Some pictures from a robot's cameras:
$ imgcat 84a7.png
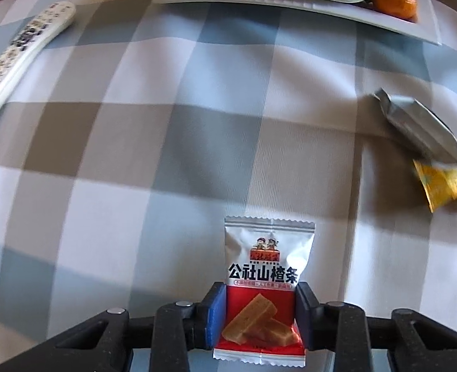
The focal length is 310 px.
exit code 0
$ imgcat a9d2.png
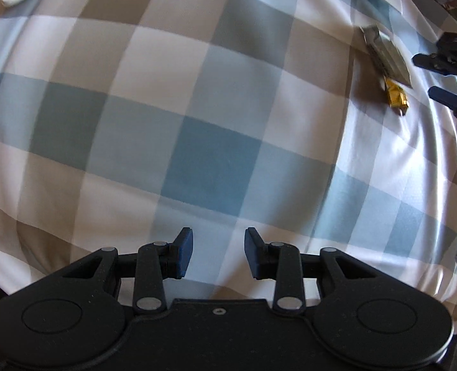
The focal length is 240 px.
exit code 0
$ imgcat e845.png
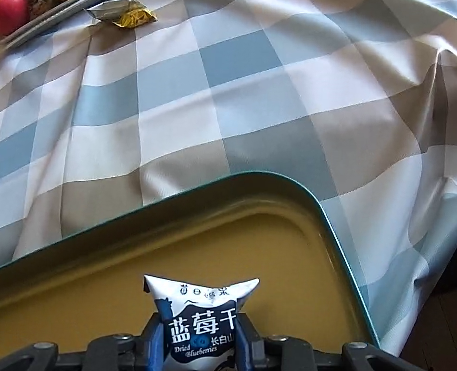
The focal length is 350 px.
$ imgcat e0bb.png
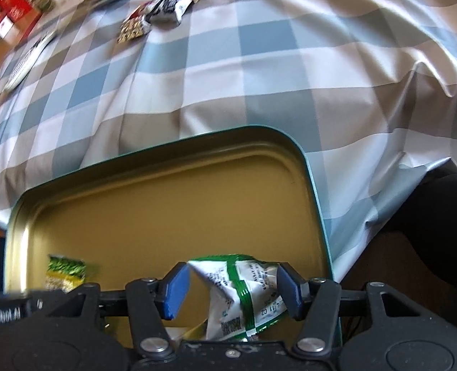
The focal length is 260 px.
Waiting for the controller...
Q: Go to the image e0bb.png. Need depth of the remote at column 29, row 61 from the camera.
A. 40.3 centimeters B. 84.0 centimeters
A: A.
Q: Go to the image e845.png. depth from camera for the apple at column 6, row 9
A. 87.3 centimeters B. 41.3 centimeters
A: B.
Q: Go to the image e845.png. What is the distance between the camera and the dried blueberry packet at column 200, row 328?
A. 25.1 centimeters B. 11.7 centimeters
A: B.
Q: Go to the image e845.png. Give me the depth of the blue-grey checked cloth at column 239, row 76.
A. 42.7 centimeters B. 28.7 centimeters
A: B.
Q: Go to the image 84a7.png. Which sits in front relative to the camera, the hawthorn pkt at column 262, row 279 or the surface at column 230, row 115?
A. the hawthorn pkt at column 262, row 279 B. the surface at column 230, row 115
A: A.
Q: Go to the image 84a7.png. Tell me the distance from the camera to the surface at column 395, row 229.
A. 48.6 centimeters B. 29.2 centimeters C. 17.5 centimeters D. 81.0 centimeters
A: C.
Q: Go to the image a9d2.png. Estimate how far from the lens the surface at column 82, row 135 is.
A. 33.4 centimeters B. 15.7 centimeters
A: B.
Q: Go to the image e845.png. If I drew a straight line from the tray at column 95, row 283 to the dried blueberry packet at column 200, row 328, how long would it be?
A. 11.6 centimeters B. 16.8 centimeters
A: A.
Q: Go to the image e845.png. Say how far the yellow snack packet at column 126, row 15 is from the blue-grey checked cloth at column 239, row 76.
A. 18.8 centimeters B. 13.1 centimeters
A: A.
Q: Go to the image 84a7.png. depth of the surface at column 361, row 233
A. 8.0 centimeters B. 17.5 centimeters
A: B.
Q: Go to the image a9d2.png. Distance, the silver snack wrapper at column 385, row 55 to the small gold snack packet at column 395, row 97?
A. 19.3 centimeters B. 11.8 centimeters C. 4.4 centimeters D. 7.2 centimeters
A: C.
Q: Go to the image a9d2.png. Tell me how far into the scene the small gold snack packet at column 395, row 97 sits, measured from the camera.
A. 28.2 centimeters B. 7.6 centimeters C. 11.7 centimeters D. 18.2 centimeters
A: D.
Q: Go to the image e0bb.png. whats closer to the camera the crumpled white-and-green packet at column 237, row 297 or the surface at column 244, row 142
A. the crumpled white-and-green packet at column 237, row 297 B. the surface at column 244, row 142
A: A.
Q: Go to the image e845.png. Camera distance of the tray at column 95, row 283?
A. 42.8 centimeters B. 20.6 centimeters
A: B.
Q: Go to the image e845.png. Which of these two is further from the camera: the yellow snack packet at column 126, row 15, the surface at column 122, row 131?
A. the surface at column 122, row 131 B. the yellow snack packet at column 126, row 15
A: B.
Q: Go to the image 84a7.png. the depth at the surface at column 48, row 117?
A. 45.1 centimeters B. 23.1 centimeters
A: B.
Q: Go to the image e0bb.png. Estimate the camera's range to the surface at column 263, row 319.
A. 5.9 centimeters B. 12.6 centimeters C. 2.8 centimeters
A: B.
